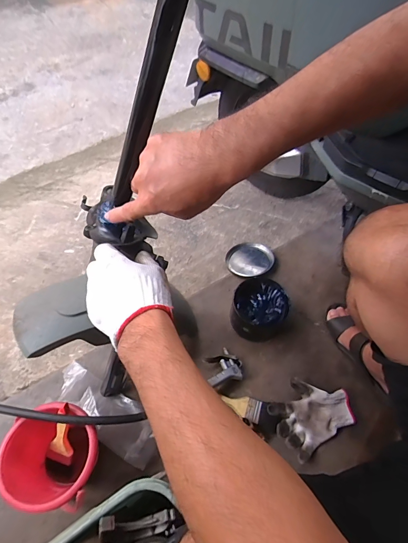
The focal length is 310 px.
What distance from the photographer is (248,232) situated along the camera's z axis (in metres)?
0.947

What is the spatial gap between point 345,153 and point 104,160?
3.386ft

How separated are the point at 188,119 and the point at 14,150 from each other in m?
0.818

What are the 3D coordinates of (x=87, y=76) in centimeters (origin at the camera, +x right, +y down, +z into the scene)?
(-68.1, -114.3, 184.0)

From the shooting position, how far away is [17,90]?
5.663ft

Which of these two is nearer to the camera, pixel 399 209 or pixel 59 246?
pixel 399 209

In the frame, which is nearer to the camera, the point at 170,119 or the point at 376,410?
the point at 376,410

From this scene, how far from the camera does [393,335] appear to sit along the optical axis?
1.131ft

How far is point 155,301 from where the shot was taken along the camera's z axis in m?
0.303

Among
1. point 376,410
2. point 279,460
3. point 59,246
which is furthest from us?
point 59,246

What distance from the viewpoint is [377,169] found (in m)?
0.531

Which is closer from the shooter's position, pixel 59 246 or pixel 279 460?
pixel 279 460

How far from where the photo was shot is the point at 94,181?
119.8 centimetres

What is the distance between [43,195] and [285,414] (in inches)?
42.69

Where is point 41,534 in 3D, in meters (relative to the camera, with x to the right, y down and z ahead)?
(-0.278, 0.452, 0.540)

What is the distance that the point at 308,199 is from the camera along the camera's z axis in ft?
3.399

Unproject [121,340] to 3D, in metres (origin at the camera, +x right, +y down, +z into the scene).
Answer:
(-0.075, 0.062, 0.284)

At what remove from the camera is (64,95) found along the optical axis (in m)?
1.689

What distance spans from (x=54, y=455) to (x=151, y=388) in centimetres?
45.7

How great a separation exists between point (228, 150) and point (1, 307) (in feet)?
2.507

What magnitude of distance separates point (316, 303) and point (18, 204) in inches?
41.91

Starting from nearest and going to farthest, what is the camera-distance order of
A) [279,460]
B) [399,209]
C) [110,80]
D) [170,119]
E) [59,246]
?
[279,460], [399,209], [59,246], [170,119], [110,80]

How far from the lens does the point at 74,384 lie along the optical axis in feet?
2.133
